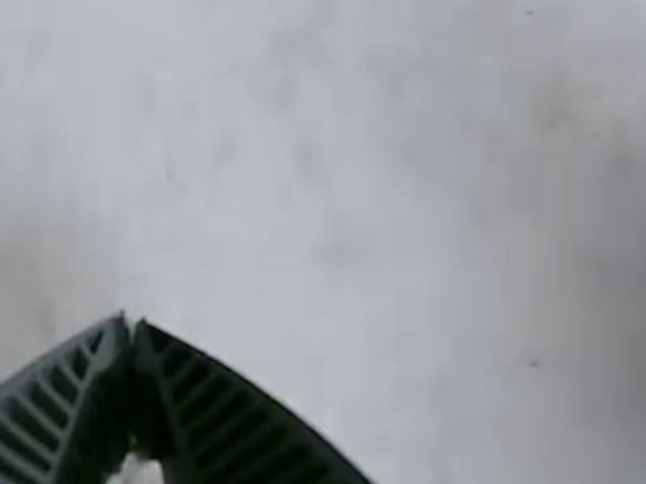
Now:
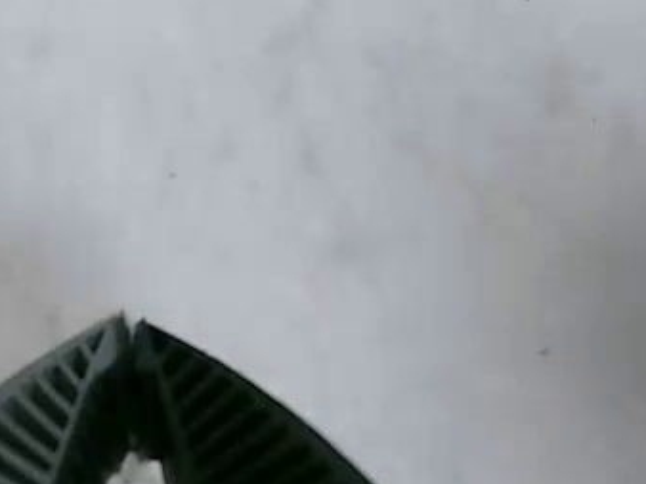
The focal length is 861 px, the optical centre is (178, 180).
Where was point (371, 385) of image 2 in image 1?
[364, 391]
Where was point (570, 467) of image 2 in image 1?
[559, 477]
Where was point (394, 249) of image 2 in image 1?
[391, 256]
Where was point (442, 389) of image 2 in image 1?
[435, 396]
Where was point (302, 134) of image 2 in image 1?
[302, 139]
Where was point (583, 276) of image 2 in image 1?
[577, 288]
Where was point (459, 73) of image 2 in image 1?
[460, 82]
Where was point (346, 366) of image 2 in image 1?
[340, 371]
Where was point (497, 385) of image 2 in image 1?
[490, 394]
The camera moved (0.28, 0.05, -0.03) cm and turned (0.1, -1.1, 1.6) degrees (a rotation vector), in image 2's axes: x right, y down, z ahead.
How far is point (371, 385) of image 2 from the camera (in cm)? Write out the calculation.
Same point in image 1: (364, 391)
Lens distortion: small
Corrected for the turn = (364, 391) rotated by (-0.1, 1.1, -1.6) degrees = (387, 388)
Disparity in x = 387 - 371 = 16 px
Pixels from centre = 387 - 178 = 209 px
Depth = (focal length * move right - pixels from centre * move ahead) / disparity = (861 * 0.28 - 209 * (-0.03)) / 16 = (241.08 - (-6.27)) / 16 = 247.35 / 16 = 15.5 cm
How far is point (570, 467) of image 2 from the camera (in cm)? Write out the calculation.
Same point in image 1: (559, 477)
Lens distortion: small
Corrected for the turn = (559, 477) rotated by (-0.1, 1.1, -1.6) degrees = (587, 470)
Disparity in x = 587 - 570 = 17 px
Pixels from centre = 587 - 178 = 409 px
Depth = (focal length * move right - pixels from centre * move ahead) / disparity = (861 * 0.28 - 409 * (-0.03)) / 17 = (241.08 - (-12.27)) / 17 = 253.35 / 17 = 14.9 cm
